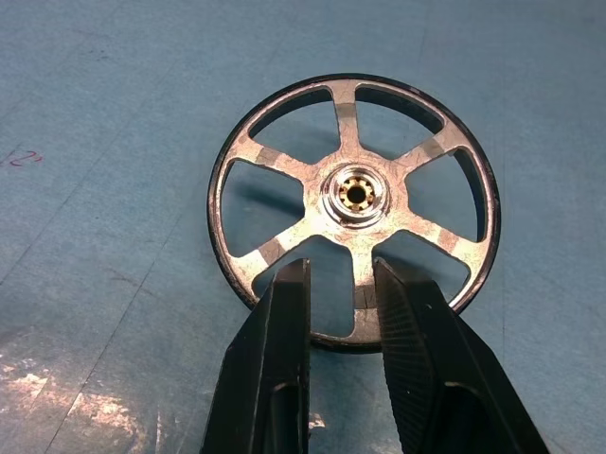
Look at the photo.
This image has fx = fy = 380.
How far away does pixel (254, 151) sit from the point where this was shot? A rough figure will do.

Along the camera's viewing axis, pixel (254, 151) is 4 inches out.

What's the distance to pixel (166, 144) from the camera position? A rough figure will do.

In camera coordinates, pixel (166, 144) has a depth of 6 inches.

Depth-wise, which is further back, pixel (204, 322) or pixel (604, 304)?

Between pixel (204, 322) and pixel (604, 304), the more distant from the lens is pixel (604, 304).

